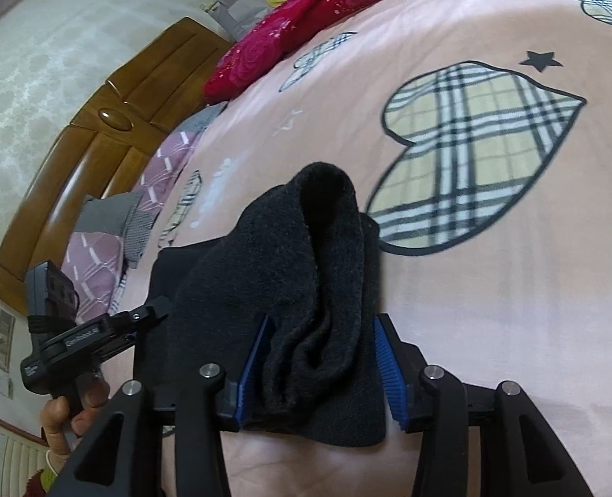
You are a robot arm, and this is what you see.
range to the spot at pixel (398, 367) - 0.08 m
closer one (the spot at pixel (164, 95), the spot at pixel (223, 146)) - The spot at pixel (223, 146)
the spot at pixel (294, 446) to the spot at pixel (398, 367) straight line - 0.11 m
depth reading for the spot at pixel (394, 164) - 0.20 m
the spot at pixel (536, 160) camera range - 0.12 m
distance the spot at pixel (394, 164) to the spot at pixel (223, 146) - 0.47 m
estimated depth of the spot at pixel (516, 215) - 0.12 m
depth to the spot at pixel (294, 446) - 0.14 m
